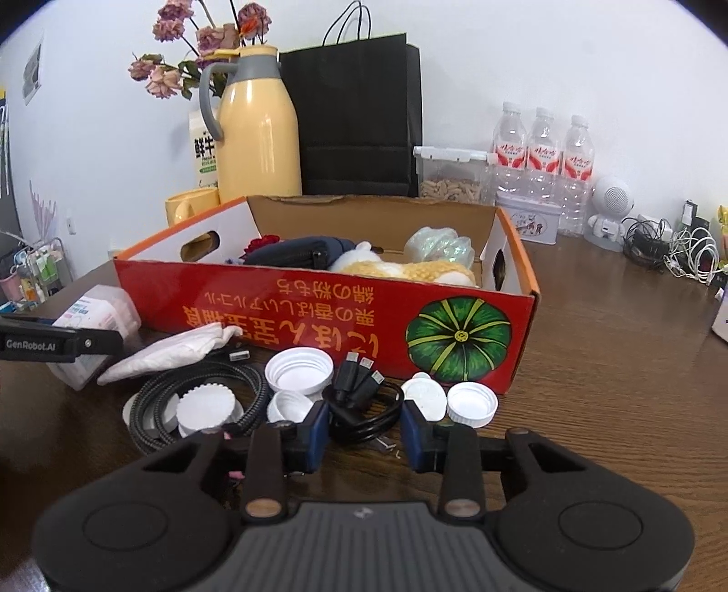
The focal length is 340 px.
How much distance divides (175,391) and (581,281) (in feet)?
1.397

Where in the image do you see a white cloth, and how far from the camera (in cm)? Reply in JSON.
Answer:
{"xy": [169, 351], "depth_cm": 16.7}

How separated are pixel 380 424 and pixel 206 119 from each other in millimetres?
474

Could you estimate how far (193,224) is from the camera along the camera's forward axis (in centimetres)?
32.7

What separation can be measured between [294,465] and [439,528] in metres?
0.052

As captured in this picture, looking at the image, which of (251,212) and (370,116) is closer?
(251,212)

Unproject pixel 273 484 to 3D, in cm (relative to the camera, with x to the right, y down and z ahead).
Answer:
(-1.9, 3.3, 6.4)

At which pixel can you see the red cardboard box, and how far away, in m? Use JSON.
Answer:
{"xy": [319, 313], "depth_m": 0.199}

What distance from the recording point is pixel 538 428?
174 mm

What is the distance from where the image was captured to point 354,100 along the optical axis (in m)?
0.468

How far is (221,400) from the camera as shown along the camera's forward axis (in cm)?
17.5

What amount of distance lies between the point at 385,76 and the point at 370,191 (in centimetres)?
20.3

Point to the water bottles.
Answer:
(541,150)

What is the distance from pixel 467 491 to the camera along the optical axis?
0.062 meters

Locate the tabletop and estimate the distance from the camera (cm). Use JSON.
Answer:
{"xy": [614, 364], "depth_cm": 21.7}

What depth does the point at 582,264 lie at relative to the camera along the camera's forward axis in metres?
0.400

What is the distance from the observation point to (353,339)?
8.00 inches

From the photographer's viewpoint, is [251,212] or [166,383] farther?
[251,212]

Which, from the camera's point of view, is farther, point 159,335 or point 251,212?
point 251,212

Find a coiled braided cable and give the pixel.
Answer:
[165, 378]

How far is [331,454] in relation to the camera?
162 millimetres

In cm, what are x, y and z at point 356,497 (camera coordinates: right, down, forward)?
(-0.4, 7.9, 14.4)
